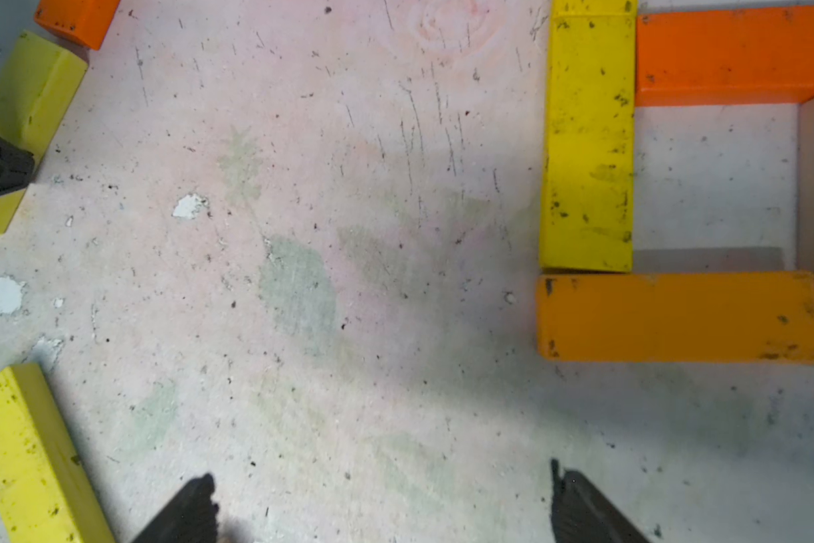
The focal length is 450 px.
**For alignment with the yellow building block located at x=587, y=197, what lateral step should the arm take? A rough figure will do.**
From here, 8 centimeters right.

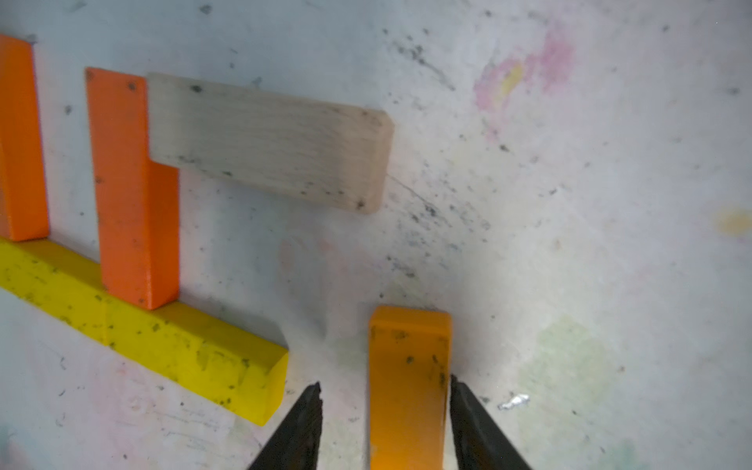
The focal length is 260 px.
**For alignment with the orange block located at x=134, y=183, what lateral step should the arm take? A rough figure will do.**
From here, 10 centimeters left.

